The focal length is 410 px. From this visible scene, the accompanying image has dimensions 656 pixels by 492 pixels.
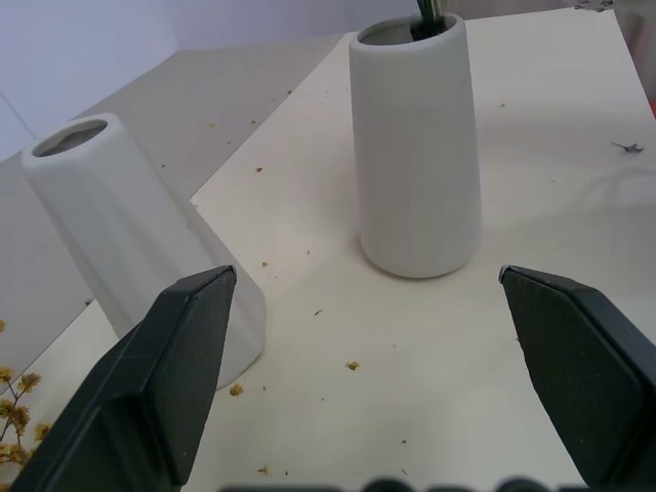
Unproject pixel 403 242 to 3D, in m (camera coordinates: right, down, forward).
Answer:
(0.041, -0.004, 0.229)

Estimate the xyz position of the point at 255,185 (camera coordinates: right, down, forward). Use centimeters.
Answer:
(-6.9, -6.0, 37.8)

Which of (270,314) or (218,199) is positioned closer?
(270,314)

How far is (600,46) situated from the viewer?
0.451m

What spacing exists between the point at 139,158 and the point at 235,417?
0.447 ft

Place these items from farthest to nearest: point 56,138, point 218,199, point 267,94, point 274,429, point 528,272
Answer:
point 267,94 → point 218,199 → point 274,429 → point 56,138 → point 528,272

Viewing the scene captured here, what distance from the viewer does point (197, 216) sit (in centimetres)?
19.5

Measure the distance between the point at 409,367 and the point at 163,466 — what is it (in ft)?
0.525

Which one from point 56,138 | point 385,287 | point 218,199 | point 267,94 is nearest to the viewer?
point 56,138

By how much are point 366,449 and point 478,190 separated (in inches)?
5.87

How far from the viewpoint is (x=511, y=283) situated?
9.5cm

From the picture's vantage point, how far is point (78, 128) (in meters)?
0.161

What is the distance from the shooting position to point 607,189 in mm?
277

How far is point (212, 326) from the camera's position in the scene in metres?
0.088

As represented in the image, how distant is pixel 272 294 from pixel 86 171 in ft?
0.480

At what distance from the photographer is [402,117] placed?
0.186 metres

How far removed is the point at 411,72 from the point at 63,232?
0.156 metres

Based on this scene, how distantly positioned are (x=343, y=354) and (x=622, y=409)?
0.554 feet

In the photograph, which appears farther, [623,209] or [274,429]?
[623,209]

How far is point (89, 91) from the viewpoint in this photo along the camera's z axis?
2.205ft

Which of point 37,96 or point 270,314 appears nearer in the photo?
point 270,314

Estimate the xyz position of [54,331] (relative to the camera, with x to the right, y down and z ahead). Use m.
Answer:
(-0.196, 0.059, 0.285)

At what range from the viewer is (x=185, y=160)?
17.68 inches
